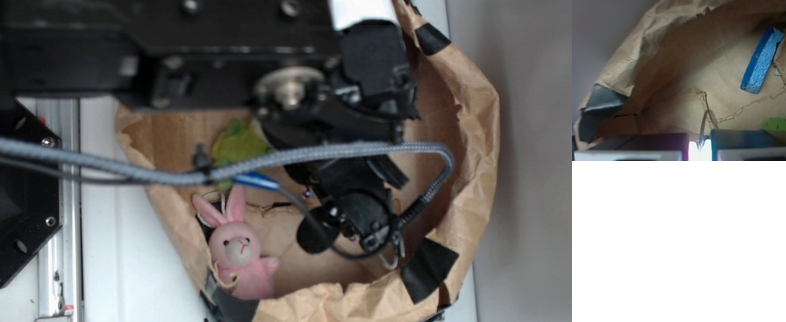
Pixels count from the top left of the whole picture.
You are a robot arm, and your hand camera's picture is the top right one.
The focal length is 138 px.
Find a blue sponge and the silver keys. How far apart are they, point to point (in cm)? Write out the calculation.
Blue sponge: pixel (762, 60), depth ~ 14.6 cm
Silver keys: pixel (702, 128), depth ~ 17.8 cm
Difference in the image plane ~ 10.3 cm
Depth difference = 17.8 - 14.6 = 3.2 cm
Straight-line distance = sqrt(difference in the image plane**2 + depth difference**2) = sqrt(10.3**2 + 3.2**2) = 10.8 cm
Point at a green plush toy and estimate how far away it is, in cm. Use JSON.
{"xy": [779, 125], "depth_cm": 15.9}
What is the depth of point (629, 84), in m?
0.102
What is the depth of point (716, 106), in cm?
18.0
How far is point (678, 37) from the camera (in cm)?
13.0
